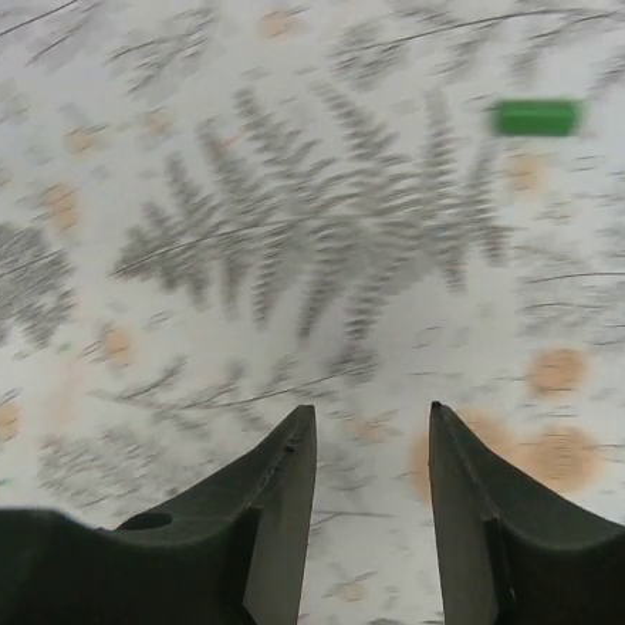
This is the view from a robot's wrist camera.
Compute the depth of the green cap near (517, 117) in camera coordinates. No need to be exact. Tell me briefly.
The camera is separated from the green cap near (517, 117) by 8 inches.
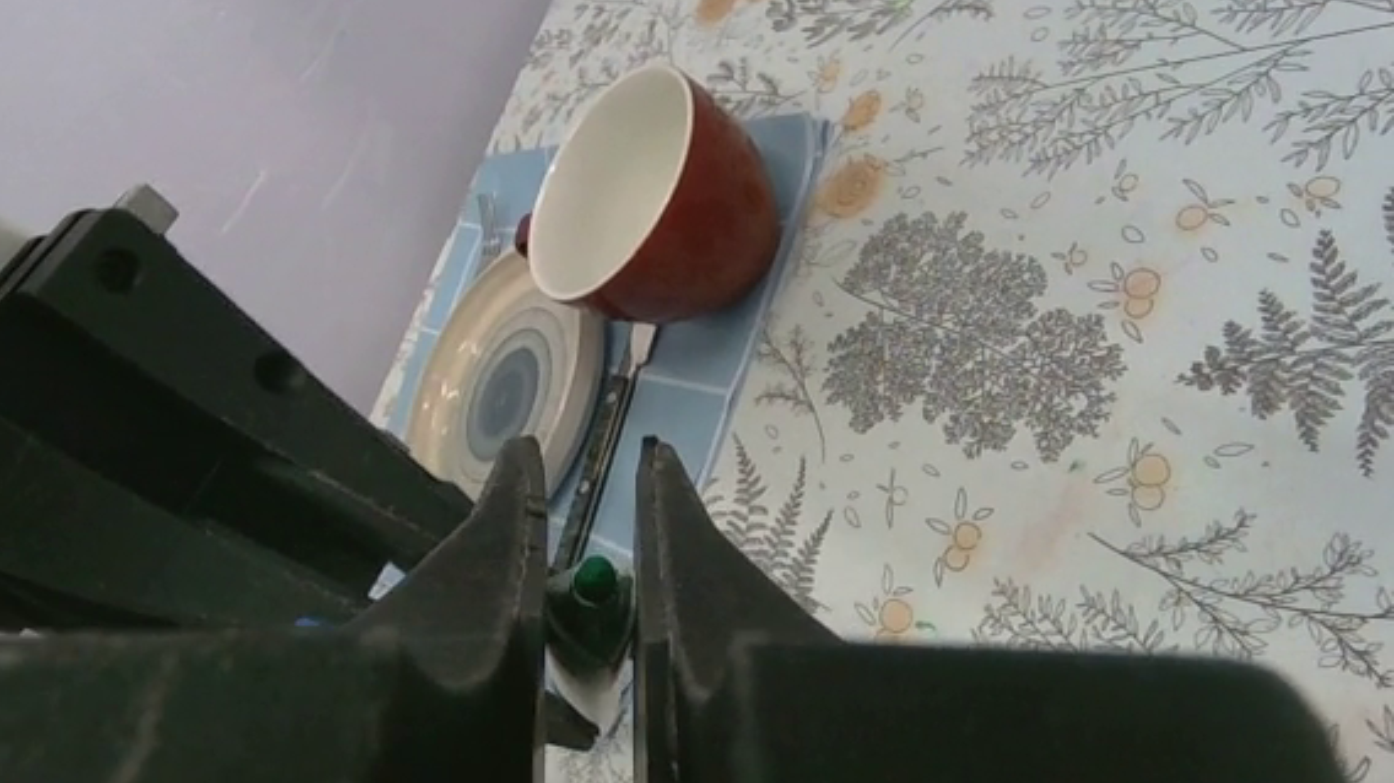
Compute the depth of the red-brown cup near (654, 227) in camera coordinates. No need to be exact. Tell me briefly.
The camera is separated from the red-brown cup near (654, 227) by 15 inches.
